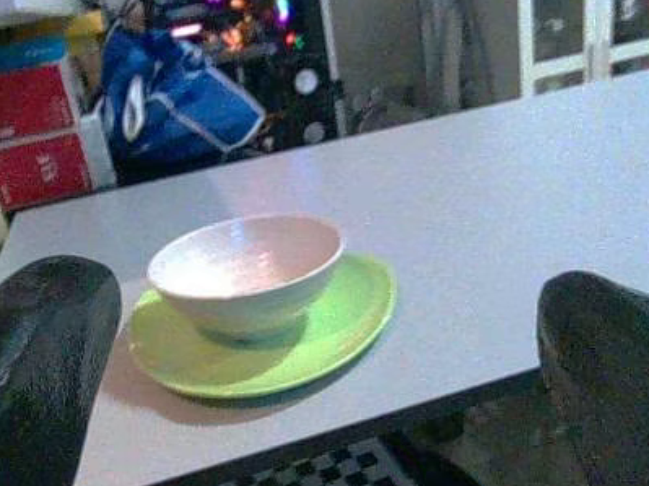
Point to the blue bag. column 176, row 106
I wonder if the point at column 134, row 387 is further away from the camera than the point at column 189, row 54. no
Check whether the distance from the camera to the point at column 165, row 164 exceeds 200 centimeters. no
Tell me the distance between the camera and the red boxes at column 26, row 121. 95 centimeters
